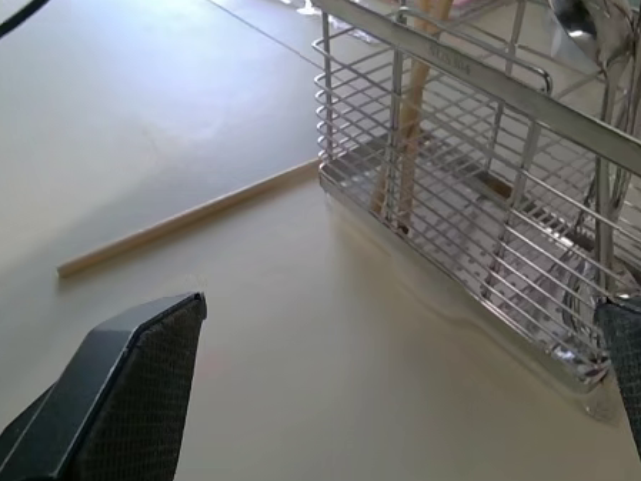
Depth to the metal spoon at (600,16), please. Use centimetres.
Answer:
approximately 21.4 centimetres
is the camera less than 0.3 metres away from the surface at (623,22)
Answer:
yep
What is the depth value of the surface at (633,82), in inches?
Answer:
approximately 9.1 inches
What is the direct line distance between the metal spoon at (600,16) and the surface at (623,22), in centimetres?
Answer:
approximately 1.0 centimetres
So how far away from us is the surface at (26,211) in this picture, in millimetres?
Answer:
approximately 376 millimetres
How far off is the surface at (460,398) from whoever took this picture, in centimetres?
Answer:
approximately 27.1 centimetres
